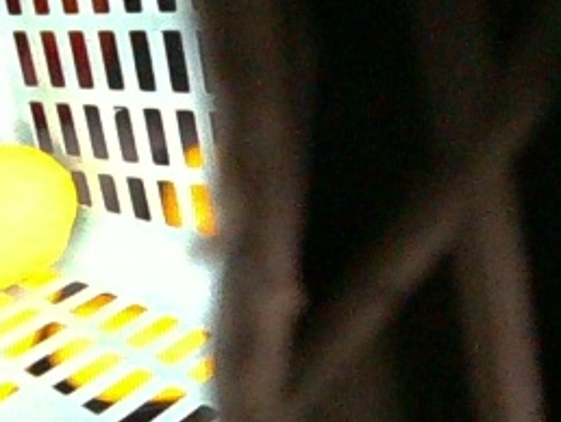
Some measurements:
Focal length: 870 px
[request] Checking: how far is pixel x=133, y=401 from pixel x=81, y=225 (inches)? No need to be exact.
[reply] About 4 inches apart.
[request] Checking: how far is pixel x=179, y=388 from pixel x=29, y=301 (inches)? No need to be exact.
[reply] About 3 inches apart.
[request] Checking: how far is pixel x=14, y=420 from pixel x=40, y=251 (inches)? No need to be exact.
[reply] About 3 inches apart.
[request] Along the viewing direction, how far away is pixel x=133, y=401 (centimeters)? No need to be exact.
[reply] Maybe 27 centimeters.
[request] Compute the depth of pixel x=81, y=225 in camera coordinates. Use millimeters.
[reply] Somewhere near 345 millimeters.
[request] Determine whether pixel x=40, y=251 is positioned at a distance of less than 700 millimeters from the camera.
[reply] yes
